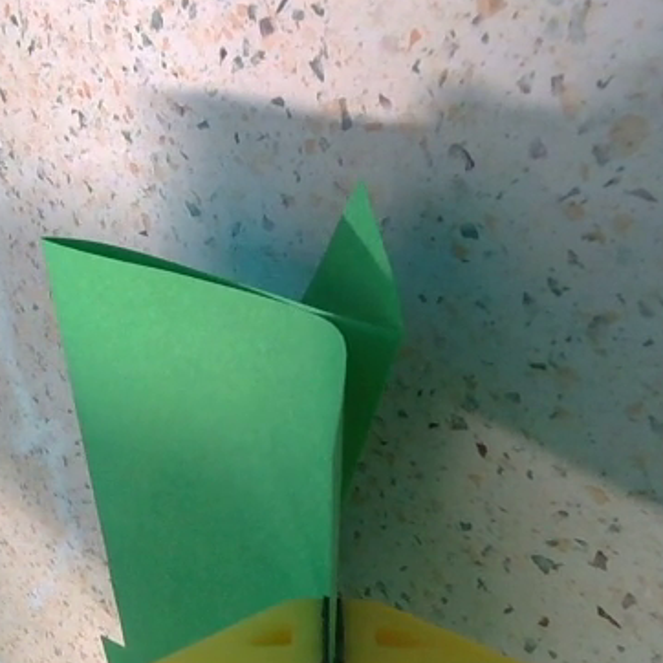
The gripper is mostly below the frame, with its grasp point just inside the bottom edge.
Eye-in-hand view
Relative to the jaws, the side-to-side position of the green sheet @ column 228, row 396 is 18 millimeters to the left.
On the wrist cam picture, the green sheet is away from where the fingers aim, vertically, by 16 millimeters up.
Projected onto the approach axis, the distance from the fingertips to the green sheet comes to 37 millimeters.
